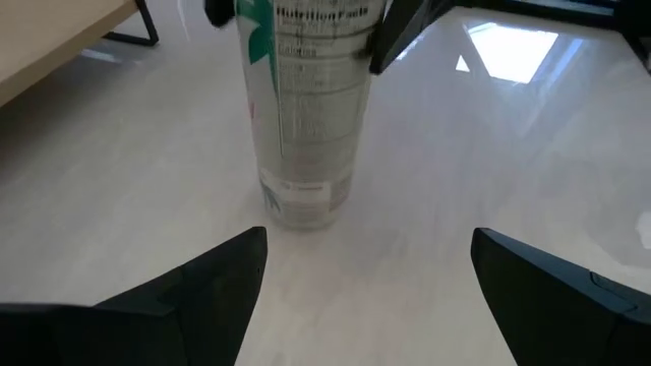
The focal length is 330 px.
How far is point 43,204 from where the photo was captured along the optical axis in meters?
0.21

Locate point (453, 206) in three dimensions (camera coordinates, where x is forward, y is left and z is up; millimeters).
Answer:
(229, -87, -15)

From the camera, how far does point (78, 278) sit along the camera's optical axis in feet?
0.59

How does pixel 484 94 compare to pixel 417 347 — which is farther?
pixel 484 94

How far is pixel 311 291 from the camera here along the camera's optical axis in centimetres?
18.5

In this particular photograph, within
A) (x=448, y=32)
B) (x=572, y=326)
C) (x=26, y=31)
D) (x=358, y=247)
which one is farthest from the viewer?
(x=448, y=32)

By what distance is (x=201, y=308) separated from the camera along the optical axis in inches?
2.81

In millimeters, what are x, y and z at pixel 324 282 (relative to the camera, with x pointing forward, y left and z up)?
(189, 2, -55)

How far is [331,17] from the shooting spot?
10.1 cm

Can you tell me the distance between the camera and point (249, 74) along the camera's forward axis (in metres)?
0.12

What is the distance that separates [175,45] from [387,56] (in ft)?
0.95

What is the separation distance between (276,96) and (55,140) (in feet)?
0.70

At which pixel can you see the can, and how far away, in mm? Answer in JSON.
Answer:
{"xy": [304, 112], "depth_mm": 127}

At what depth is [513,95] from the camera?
318 millimetres

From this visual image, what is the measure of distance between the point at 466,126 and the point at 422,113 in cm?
3.9

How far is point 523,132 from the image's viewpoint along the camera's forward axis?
11.18 inches

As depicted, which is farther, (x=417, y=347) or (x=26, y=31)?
(x=26, y=31)

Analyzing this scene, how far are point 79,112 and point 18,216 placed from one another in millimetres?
97
